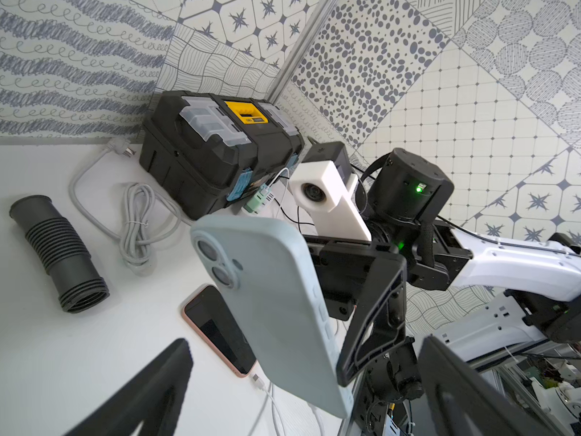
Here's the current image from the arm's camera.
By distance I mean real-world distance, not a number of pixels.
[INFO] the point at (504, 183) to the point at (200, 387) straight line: 77.9 cm
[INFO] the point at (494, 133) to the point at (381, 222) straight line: 56.0 cm
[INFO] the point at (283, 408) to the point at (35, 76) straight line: 64.7 cm
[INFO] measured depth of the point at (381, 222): 25.7 cm
